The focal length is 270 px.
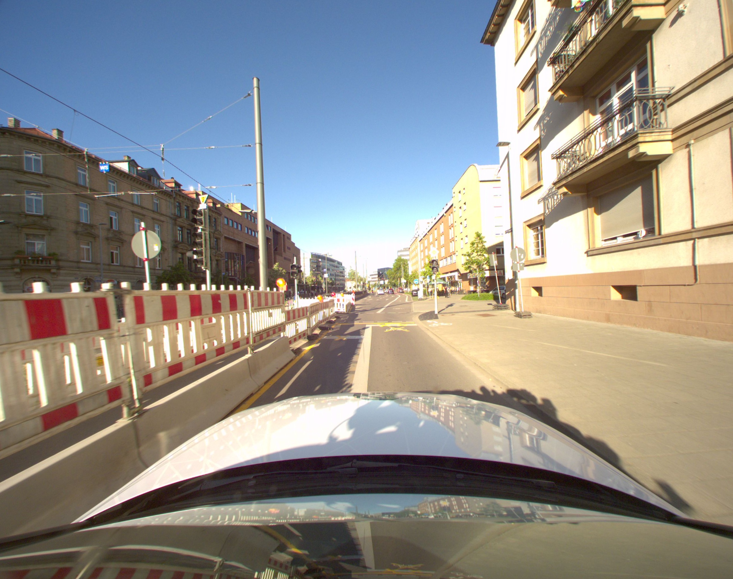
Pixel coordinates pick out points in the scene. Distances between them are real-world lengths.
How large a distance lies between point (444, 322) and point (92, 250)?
117 feet

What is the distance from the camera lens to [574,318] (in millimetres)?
9766

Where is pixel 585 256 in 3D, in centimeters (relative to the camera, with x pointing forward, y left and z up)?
(923, -720, 105)

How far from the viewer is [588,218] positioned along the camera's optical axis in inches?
354

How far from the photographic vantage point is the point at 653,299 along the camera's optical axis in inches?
276

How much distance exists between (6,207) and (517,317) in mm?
39076

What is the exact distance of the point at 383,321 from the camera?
511 inches

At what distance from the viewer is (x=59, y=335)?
1922 mm

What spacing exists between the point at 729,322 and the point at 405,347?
658 centimetres

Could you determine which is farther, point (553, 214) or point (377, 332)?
point (553, 214)

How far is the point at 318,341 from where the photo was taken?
8.26m

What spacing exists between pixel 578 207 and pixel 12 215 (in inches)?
1567

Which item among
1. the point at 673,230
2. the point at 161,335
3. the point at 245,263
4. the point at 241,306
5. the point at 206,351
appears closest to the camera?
the point at 161,335

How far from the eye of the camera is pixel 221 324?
3719 millimetres

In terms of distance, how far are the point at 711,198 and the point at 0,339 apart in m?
10.3

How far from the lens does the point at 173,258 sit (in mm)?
38820

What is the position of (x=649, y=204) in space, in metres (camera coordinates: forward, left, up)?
(7.20, -7.30, 2.17)

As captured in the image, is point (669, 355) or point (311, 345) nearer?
point (669, 355)

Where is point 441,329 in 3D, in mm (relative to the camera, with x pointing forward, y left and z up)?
(9552, -2439, -1437)

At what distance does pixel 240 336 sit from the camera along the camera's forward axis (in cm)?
419

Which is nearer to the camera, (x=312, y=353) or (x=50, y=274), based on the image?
(x=312, y=353)

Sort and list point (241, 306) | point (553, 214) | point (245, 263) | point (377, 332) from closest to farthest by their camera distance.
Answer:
1. point (241, 306)
2. point (377, 332)
3. point (553, 214)
4. point (245, 263)

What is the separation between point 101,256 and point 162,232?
43.6 ft
